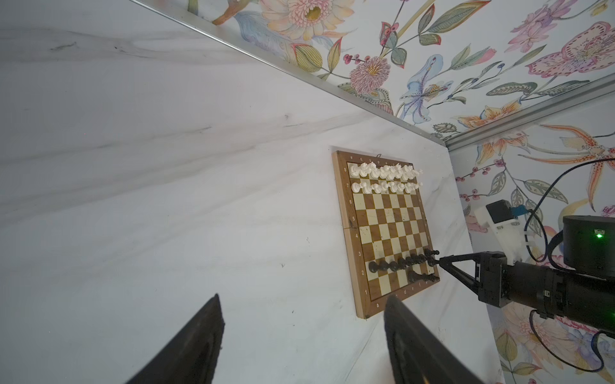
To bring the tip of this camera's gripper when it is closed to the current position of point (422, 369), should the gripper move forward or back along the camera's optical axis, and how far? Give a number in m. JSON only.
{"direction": "back", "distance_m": 0.028}

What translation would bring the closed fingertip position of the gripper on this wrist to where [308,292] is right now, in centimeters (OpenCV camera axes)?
(0.6, 7.8, 18.7)

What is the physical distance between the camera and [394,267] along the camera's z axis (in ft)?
1.17

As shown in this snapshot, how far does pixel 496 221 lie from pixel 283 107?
378mm

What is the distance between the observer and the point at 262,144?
29.6 centimetres

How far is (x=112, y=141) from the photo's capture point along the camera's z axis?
202mm

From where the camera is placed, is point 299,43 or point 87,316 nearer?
point 87,316

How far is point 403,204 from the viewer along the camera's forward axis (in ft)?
1.42

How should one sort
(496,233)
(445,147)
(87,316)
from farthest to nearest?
(445,147) → (496,233) → (87,316)

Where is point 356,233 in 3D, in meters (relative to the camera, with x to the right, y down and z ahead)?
(0.081, 0.068, 0.336)

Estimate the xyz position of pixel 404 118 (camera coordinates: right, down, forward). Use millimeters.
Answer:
(274, -175, 594)

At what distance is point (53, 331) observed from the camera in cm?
15.6

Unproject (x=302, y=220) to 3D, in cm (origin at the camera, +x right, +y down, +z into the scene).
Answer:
(-0.3, 4.4, 30.3)

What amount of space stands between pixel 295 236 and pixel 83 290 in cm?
20.2

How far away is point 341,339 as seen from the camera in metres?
0.29

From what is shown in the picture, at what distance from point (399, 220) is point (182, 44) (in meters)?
0.42

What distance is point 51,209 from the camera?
0.17 m

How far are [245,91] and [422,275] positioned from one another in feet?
1.30

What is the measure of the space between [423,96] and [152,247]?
61.9 centimetres

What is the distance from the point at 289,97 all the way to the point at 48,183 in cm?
28.4

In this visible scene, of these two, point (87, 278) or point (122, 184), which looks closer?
point (87, 278)

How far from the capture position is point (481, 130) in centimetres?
66.8

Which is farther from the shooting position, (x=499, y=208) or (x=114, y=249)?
(x=499, y=208)

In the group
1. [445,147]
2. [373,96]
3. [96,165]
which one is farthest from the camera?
[445,147]

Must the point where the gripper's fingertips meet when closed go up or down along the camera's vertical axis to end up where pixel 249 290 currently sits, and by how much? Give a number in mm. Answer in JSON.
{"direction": "down", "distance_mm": 57}

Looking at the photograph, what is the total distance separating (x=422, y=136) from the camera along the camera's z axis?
640mm

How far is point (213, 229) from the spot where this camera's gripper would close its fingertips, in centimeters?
17.1
